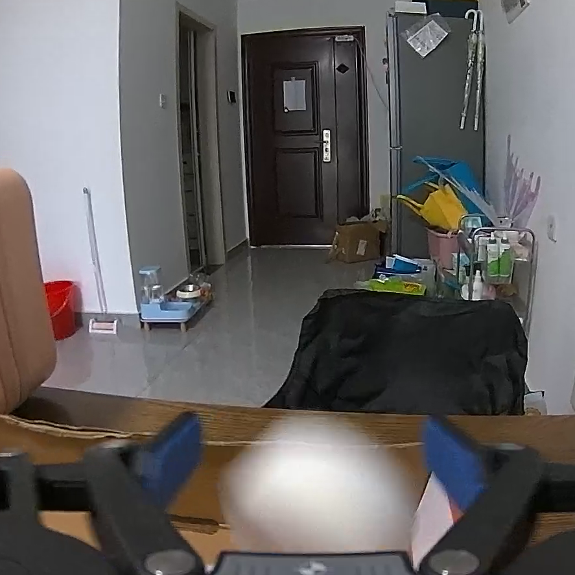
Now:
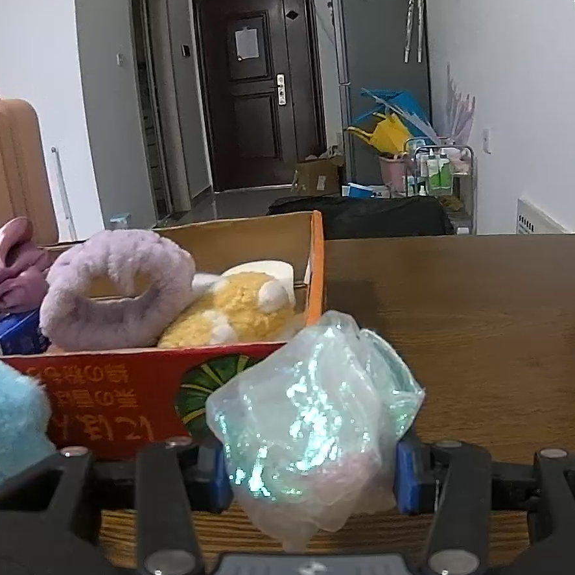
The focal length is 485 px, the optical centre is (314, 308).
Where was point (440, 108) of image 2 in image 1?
[496, 182]
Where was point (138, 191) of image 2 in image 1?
[170, 242]
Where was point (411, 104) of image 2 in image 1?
[467, 175]
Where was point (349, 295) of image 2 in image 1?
hidden
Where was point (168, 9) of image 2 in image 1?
[216, 51]
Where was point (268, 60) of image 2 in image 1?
[315, 114]
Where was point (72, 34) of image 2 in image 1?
[113, 70]
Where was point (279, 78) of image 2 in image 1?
[325, 134]
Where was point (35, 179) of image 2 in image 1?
[22, 287]
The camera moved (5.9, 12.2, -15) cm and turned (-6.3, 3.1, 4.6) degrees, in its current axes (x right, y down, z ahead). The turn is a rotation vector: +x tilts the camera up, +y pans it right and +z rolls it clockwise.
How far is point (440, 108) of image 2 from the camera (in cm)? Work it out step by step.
Same point in image 1: (496, 182)
Lens distortion: too large to triangulate
Depth ≈ 242.3 cm
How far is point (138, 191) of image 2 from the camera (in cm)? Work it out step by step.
Same point in image 1: (170, 242)
Lens distortion: too large to triangulate
Depth ≈ 319.6 cm
